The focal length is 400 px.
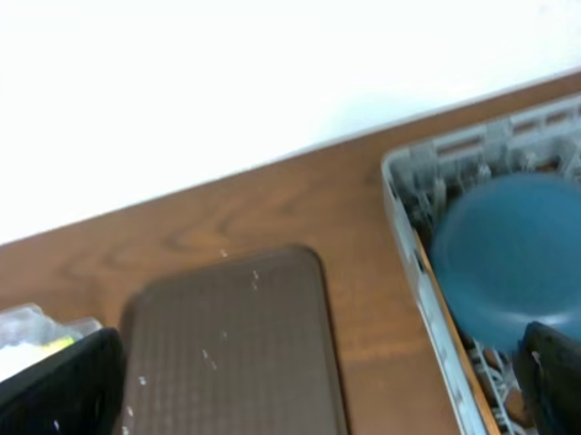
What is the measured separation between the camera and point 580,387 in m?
0.071

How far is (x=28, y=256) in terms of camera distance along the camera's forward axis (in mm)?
744

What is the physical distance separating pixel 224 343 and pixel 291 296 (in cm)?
10.7

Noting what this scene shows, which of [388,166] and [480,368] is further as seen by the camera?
[388,166]

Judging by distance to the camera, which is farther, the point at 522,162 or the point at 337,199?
the point at 337,199

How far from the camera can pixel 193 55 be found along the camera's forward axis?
19.86 inches

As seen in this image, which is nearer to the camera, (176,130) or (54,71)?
(54,71)

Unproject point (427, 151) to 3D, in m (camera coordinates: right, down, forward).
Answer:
(0.172, -0.082, 0.489)

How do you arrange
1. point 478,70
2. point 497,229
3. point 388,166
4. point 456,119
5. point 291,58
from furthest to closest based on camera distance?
point 456,119, point 478,70, point 291,58, point 388,166, point 497,229

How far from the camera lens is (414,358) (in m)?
0.456

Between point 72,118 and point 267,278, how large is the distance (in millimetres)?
348

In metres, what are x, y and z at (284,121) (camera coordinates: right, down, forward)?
(-0.007, -0.146, 0.606)

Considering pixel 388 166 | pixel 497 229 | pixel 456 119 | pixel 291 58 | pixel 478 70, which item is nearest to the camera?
pixel 497 229

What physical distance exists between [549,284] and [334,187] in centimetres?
33.1

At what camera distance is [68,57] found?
491 millimetres

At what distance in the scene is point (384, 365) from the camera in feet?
1.518

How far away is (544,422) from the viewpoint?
8.2cm

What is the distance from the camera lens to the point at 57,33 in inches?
18.43

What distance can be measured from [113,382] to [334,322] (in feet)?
1.432

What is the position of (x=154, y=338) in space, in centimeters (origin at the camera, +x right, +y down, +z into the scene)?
(-19.0, 17.0, 57.2)

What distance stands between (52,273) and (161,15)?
483mm

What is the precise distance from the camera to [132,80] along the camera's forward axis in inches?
20.63

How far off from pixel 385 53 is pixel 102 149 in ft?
1.426
